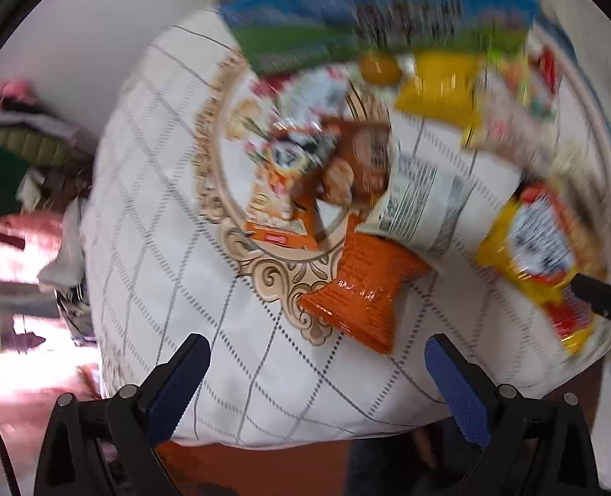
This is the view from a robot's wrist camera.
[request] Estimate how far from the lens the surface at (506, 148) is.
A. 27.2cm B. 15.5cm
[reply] B. 15.5cm
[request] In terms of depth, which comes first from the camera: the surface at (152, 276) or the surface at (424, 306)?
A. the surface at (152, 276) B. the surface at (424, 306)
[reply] B. the surface at (424, 306)
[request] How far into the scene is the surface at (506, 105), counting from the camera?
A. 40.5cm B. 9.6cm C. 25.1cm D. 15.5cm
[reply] D. 15.5cm
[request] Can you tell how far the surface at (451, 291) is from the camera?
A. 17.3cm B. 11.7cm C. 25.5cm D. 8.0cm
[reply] A. 17.3cm
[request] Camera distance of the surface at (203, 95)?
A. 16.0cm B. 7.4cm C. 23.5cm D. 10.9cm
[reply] C. 23.5cm
